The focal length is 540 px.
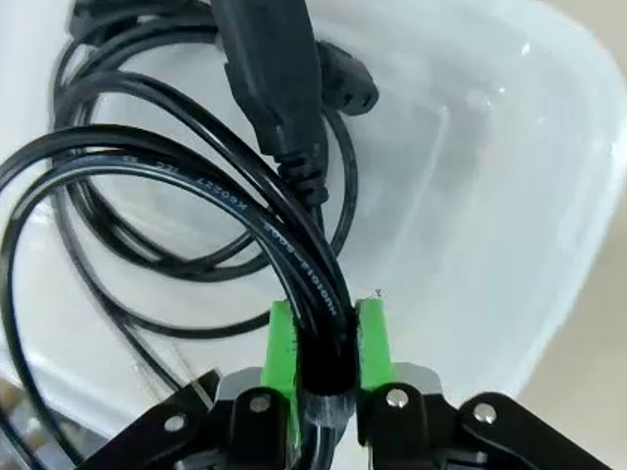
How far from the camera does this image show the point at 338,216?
0.915 feet

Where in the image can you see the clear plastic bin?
[557, 178]

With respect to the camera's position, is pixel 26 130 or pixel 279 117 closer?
pixel 279 117

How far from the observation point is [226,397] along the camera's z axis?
0.368 ft

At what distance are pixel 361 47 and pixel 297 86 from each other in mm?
142

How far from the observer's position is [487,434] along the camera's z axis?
9.7 centimetres

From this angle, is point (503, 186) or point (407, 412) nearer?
point (407, 412)

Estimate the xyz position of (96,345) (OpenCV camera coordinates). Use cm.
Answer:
(-15.2, 7.8, 35.6)

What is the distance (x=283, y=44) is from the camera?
0.121 metres

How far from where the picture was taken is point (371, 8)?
242 mm

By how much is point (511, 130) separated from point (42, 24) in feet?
0.889

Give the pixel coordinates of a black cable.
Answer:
[153, 186]

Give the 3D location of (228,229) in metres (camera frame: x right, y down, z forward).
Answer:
(-0.047, -0.003, 0.296)

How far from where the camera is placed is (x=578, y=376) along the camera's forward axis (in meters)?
0.292

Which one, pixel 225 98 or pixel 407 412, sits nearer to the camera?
pixel 407 412

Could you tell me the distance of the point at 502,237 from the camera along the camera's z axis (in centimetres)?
27.4

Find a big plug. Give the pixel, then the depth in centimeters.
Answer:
[273, 74], 12.1 centimeters

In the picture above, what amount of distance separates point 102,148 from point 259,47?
5.1 centimetres

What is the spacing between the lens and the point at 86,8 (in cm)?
22.6

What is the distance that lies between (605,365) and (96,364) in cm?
33.8
